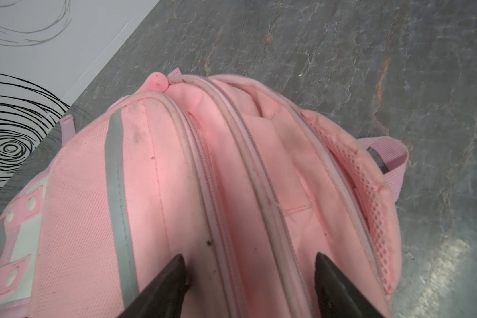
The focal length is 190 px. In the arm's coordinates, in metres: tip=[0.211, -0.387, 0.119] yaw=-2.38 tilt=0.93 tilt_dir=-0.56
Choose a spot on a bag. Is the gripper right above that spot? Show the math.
Bag: at (206, 172)
Spot straight below the gripper: (286, 255)
Gap right in the image: about -0.019 m
Gap up in the image: about 0.041 m
Image right, in the arm's axes = (cos(yaw), sin(yaw)) = (cos(-2.38), sin(-2.38)) = (-0.724, -0.690)
Image up, in the arm's axes = (-sin(yaw), cos(yaw)) = (0.690, -0.724)
Move = gap right * image right + gap up * image up = -0.019 * (-0.724, -0.690) + 0.041 * (0.690, -0.724) = (0.042, -0.017) m
Target = tip + move = (0.211, -0.387) + (0.042, -0.017) = (0.253, -0.404) m
Distance to move = sqrt(0.042^2 + (-0.017)^2) = 0.045 m
Lined up (within 0.02 m)? 0.045 >= 0.02, so no
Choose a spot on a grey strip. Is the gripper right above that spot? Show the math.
Grey strip: at (114, 135)
Spot straight below the gripper: (286, 255)
Gap right in the image: about -0.094 m
Gap up in the image: about 0.076 m
Image right, in the arm's axes = (cos(yaw), sin(yaw)) = (cos(-2.38), sin(-2.38)) = (-0.724, -0.690)
Image up, in the arm's axes = (-sin(yaw), cos(yaw)) = (0.690, -0.724)
Move = gap right * image right + gap up * image up = -0.094 * (-0.724, -0.690) + 0.076 * (0.690, -0.724) = (0.120, 0.010) m
Target = tip + move = (0.211, -0.387) + (0.120, 0.010) = (0.331, -0.377) m
Distance to move = sqrt(0.120^2 + 0.010^2) = 0.120 m
Lined up (within 0.02 m)? 0.120 >= 0.02, so no
